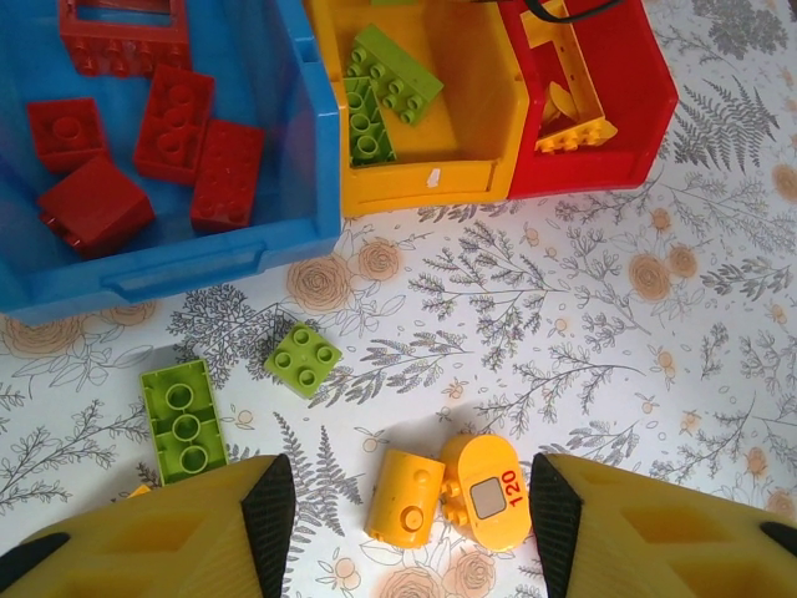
Width-wise, the orange-yellow round brick at column 405, row 500 comes in at 36mm.
Width-wise, the square green brick at column 301, row 359 comes in at 32mm.
A string stretched from the orange-yellow round brick at column 405, row 500 to the long green brick at column 182, row 417 would measure 122mm.
